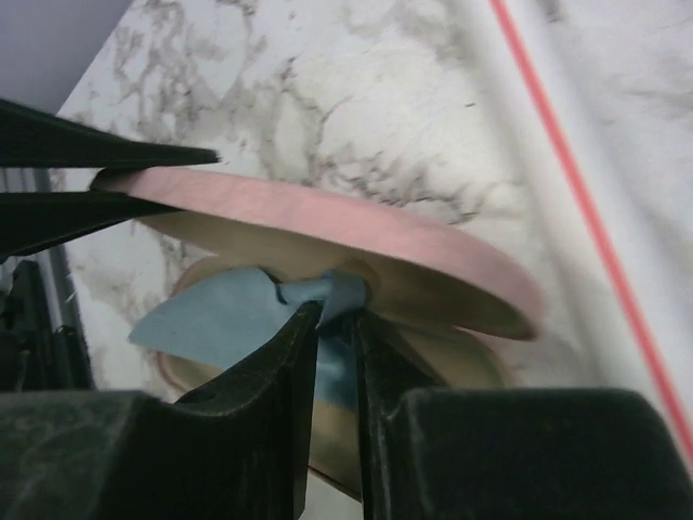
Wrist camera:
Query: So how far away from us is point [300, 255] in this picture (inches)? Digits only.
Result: 6.0
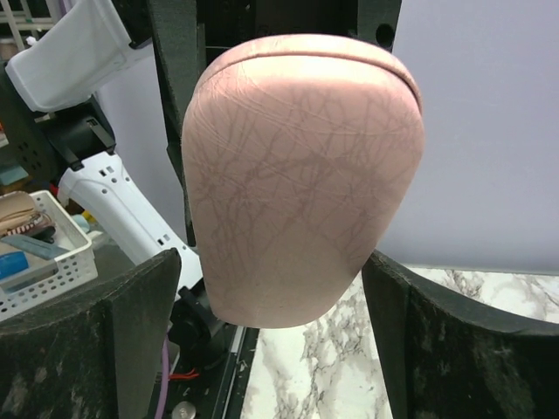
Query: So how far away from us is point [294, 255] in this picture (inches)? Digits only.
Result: 4.0
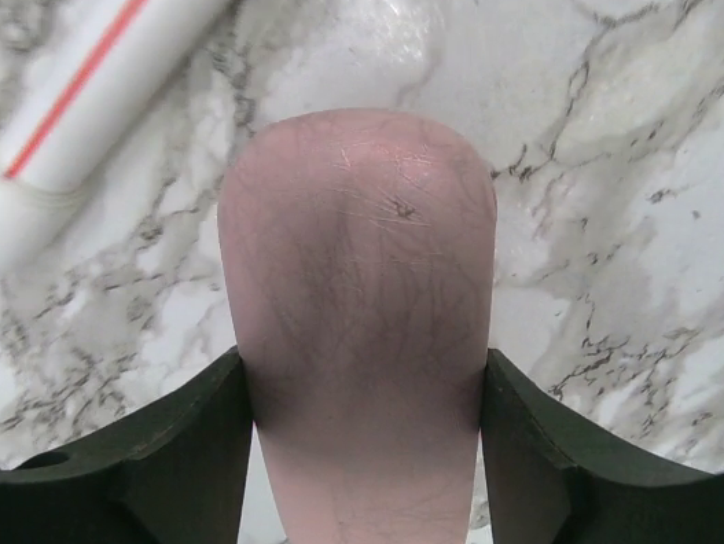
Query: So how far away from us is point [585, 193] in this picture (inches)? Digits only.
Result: 6.8
